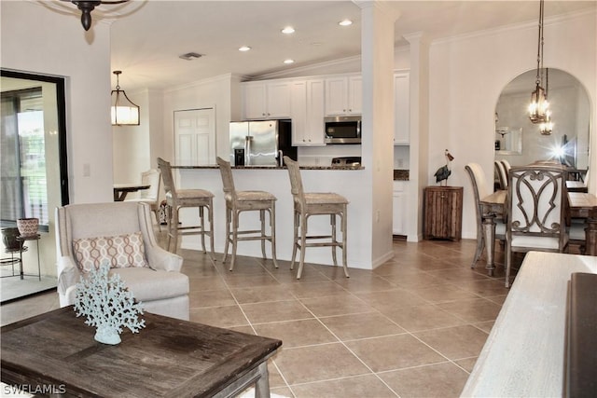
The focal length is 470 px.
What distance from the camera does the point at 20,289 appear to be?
4.21 m

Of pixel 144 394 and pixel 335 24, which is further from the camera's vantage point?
pixel 335 24

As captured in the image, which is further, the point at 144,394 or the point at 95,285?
the point at 95,285

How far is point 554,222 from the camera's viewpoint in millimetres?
4039

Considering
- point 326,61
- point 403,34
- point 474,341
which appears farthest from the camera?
point 326,61

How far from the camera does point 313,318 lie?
3.45 metres

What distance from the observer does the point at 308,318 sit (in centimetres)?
345

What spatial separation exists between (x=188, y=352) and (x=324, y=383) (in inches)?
36.5

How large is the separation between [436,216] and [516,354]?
595 centimetres

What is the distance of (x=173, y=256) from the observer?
3.18 meters

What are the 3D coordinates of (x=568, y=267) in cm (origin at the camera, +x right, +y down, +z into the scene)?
(81, 21, 141)

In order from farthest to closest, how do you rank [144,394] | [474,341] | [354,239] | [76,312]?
[354,239] → [474,341] → [76,312] → [144,394]

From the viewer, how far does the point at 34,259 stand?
4473 mm

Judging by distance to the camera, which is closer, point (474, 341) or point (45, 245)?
point (474, 341)

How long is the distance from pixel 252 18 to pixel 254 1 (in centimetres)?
53

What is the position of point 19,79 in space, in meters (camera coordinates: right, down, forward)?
(-2.46, -1.05, 4.14)

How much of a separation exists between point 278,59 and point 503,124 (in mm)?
3416

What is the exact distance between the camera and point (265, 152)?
25.2ft

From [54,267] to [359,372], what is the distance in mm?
3323

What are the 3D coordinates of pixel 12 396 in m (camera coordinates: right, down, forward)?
(-1.43, 0.99, 2.35)

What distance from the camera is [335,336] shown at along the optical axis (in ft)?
10.1

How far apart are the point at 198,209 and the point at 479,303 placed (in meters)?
3.73

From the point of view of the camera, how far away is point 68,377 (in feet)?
5.21
